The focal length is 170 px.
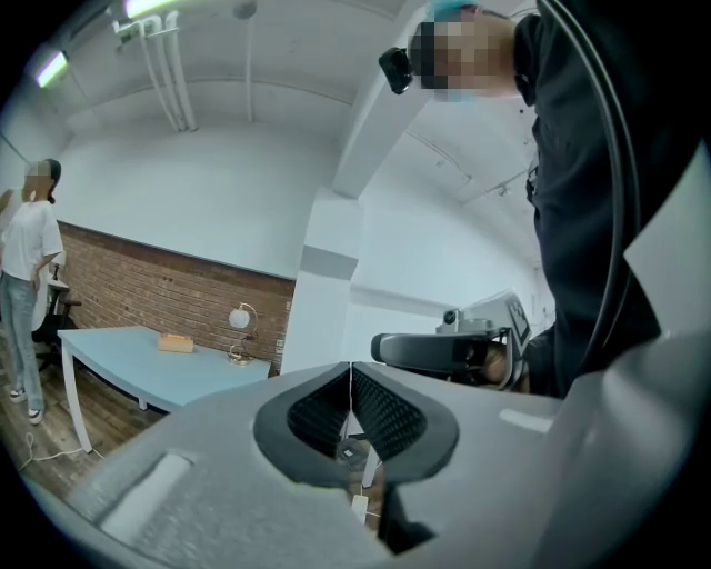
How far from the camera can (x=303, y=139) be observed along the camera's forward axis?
1.466 m

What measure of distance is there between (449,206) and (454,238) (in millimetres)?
529

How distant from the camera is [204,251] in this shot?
40.00 inches

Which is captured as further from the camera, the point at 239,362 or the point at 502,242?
the point at 502,242

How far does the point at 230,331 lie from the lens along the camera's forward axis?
3.688ft

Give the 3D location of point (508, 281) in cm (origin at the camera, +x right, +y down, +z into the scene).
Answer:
(299.6, -5.4, 254.2)

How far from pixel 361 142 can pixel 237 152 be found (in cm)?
131.4

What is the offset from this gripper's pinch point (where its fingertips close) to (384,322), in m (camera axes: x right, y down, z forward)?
(0.306, 0.317, 1.465)

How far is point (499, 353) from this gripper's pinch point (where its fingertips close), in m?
0.133

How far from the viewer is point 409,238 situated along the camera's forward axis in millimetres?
1720

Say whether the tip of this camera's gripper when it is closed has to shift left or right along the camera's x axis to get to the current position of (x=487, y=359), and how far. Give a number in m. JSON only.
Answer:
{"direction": "right", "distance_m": 0.123}

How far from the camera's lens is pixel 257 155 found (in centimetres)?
126.1

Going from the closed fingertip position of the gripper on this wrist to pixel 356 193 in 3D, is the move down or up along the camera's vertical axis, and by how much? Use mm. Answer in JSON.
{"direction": "up", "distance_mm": 789}

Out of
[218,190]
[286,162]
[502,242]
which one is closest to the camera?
[218,190]

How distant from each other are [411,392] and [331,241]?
115.6 cm

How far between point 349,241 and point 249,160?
4.226ft

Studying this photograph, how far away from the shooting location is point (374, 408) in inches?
3.16

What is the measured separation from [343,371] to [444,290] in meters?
2.021

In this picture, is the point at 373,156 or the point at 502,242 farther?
the point at 502,242

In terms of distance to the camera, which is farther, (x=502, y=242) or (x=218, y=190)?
(x=502, y=242)

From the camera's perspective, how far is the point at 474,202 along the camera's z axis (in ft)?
7.047

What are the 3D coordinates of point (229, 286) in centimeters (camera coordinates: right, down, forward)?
(-98.6, 1.3, 117.2)

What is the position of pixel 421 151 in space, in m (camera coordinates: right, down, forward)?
(0.845, -1.624, 1.646)

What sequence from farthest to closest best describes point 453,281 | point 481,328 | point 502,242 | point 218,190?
point 502,242 > point 453,281 > point 218,190 > point 481,328

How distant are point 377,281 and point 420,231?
0.865 meters

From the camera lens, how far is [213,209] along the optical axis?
42.29 inches

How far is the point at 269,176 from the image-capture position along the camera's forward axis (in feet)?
4.201
